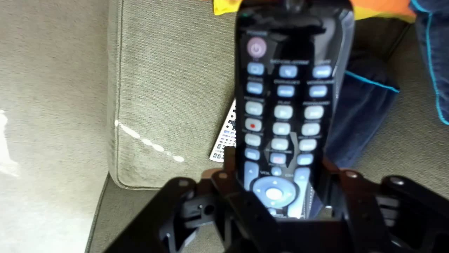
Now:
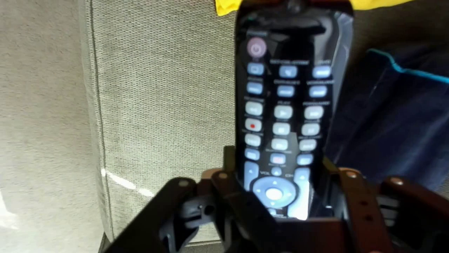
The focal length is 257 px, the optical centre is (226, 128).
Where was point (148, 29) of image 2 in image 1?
[163, 19]
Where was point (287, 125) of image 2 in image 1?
moved
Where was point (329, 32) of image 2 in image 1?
moved
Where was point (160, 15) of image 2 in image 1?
[173, 9]
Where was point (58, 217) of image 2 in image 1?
[56, 169]
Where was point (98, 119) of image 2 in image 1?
[117, 81]
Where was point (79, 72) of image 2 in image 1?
[89, 41]
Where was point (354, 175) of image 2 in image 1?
on the gripper
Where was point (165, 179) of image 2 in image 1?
[163, 133]
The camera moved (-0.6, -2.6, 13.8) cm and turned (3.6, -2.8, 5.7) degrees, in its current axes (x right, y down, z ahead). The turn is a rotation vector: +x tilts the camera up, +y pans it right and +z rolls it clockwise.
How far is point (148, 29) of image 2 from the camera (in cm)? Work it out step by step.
Same point in image 1: (163, 19)
Lens distortion: small
Without the rotation = (163, 19) rotated by (-3.6, 2.8, -5.7) degrees = (168, 45)
Shift in x = 168 - 148 = 20 px
Pixels from centre = 168 - 226 = -58 px
Depth = (focal length × move right - pixels from centre × move ahead) / shift = (257 × (-0.6) - (-58) × 13.8) / 20 = (-154.2 - (-800.4)) / 20 = 646.2 / 20 = 32.3 cm
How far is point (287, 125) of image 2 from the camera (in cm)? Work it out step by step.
Same point in image 1: it moved, so can't triangulate
Depth by eye ≈ 12.8 cm
